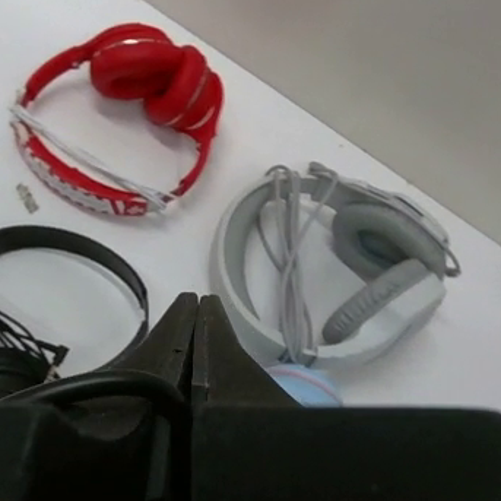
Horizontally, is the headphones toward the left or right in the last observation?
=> Left.
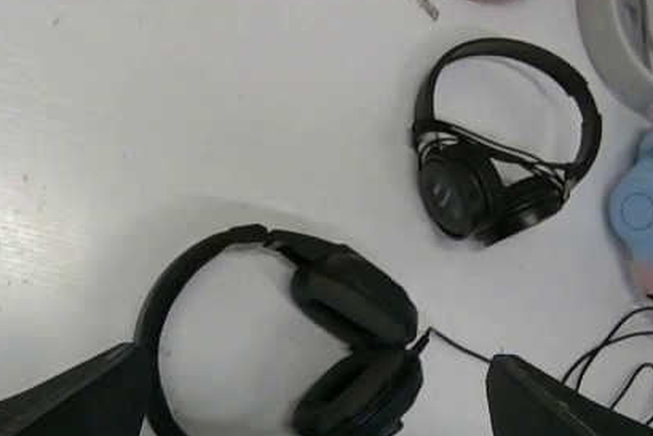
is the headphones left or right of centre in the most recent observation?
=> Right.
